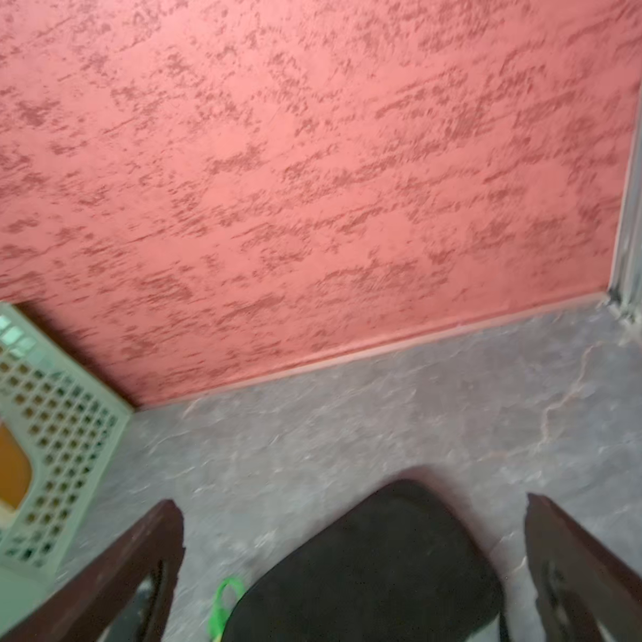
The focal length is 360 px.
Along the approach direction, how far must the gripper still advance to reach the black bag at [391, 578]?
About 14.3 cm.
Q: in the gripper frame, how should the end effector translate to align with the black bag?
It needs 4.1 cm to the right and 28.1 cm down.
